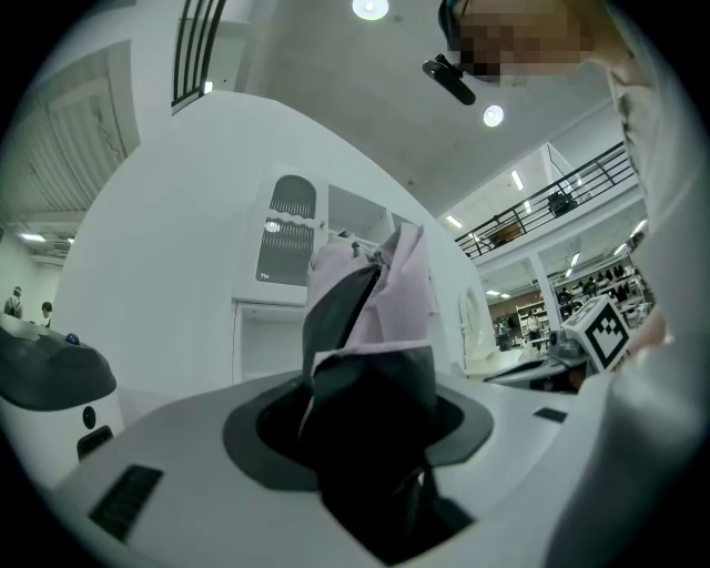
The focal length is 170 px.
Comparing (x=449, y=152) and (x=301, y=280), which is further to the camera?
(x=449, y=152)

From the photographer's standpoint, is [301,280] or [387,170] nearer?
[301,280]

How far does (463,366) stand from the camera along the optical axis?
123.2cm

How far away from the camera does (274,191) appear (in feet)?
1.937

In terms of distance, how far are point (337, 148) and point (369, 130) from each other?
3241mm

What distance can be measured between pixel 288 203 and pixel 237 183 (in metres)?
0.525

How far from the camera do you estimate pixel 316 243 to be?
1.999 ft

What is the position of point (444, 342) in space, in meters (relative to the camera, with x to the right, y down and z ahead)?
(0.492, 0.328, 0.846)

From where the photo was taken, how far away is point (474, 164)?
134.56 inches

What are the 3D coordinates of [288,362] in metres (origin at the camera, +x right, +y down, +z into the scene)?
(-0.280, 0.328, 0.635)

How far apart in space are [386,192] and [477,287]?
5.524ft

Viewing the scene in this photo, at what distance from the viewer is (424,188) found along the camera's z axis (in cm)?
466.2

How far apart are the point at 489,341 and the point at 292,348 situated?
2.094 m

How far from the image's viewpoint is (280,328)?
66.4 centimetres

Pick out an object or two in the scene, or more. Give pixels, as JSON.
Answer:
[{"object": "folded pink umbrella", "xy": [384, 282]}]

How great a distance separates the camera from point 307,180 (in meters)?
0.703

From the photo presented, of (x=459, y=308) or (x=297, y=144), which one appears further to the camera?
(x=459, y=308)

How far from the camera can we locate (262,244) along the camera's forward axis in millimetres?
500
